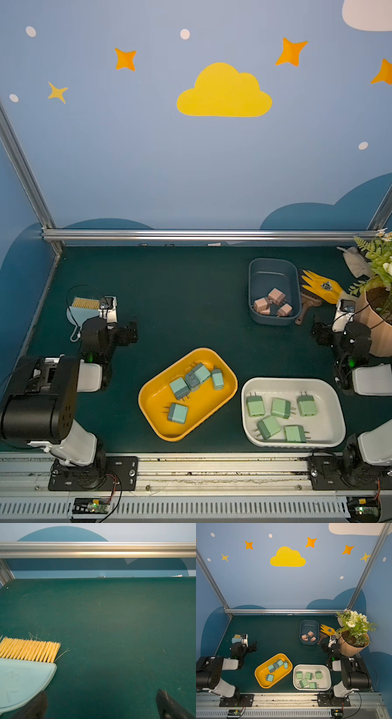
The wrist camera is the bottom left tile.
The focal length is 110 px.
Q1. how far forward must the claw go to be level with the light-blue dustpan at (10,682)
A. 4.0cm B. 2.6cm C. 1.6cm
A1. A

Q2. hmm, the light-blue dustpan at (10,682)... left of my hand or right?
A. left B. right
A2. A

